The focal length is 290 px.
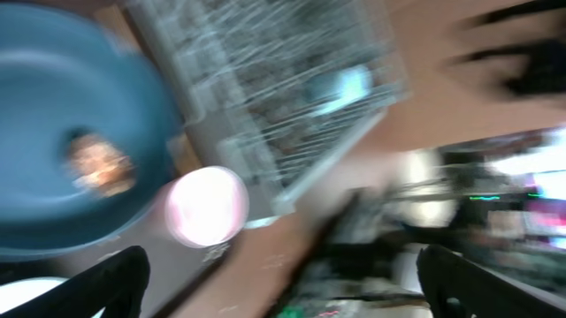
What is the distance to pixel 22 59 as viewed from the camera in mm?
258

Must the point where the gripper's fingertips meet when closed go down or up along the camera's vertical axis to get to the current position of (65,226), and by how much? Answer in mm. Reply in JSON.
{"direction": "down", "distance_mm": 25}

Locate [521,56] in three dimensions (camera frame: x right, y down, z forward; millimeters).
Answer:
(231, -101, 278)

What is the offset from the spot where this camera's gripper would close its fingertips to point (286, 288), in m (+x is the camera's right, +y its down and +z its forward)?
(0.004, 0.172, 0.361)

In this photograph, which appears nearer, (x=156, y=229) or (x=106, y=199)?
(x=106, y=199)

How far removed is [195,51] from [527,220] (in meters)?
2.258

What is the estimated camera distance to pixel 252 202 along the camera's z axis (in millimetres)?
369

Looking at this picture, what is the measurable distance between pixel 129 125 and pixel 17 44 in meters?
0.111

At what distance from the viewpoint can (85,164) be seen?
26.5cm

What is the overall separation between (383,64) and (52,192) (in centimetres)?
65.8

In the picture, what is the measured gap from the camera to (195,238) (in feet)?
0.883

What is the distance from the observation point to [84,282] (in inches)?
2.65

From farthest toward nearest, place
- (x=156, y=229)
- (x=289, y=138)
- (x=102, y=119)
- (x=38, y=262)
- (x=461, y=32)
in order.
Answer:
(x=461, y=32), (x=289, y=138), (x=156, y=229), (x=102, y=119), (x=38, y=262)

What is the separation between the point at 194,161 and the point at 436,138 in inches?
29.74

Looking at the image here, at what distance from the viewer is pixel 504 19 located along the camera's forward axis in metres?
0.283

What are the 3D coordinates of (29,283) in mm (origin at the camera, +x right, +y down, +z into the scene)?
(-188, 92, 210)

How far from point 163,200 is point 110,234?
8.6 centimetres

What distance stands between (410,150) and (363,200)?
1.289 feet

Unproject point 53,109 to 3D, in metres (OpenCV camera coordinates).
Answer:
(-0.220, -0.047, 0.270)

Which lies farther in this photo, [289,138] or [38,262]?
[289,138]

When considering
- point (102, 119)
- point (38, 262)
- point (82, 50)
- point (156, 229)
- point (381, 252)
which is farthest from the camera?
point (381, 252)

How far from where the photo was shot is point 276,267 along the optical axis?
17.63 inches

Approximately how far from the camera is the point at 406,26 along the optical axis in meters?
0.765

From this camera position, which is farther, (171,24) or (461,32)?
(461,32)

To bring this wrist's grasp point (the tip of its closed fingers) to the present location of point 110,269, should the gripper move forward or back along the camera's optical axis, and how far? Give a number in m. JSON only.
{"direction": "back", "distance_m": 0.020}

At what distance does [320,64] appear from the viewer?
0.588 m

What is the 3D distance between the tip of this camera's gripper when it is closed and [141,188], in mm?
251
